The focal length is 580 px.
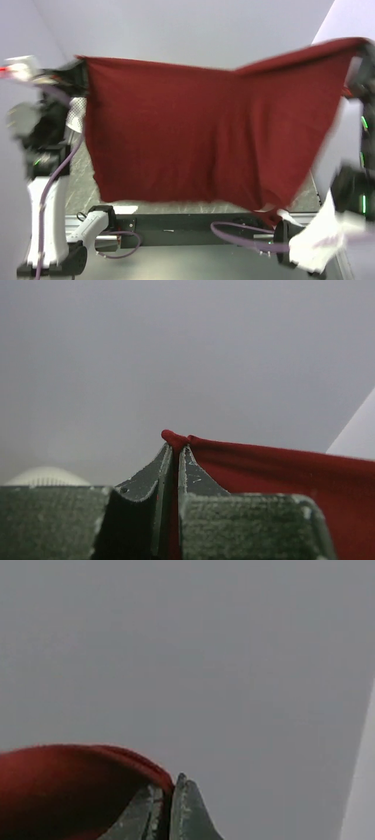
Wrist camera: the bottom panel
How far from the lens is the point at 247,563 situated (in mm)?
681

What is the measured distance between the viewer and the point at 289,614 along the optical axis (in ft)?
2.320

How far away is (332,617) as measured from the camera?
714 mm

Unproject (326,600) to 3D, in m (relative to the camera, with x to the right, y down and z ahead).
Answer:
(0.170, -0.122, 0.706)

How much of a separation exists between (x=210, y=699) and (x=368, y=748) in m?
0.223

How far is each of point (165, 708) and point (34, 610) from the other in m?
0.200

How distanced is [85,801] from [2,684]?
60.7 cm

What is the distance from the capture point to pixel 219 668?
0.725m

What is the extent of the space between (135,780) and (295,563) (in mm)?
593

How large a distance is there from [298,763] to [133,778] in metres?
0.667

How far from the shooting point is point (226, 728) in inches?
29.71

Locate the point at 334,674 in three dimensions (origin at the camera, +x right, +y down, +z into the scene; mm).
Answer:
(190, -33, 741)

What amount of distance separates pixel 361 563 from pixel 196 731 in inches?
11.46

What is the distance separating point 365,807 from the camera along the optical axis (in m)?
0.745

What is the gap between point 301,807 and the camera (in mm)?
803

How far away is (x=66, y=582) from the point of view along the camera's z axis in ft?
2.206

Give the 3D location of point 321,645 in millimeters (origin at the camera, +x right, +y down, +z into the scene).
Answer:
(169, -69, 725)

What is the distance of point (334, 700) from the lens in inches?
29.65
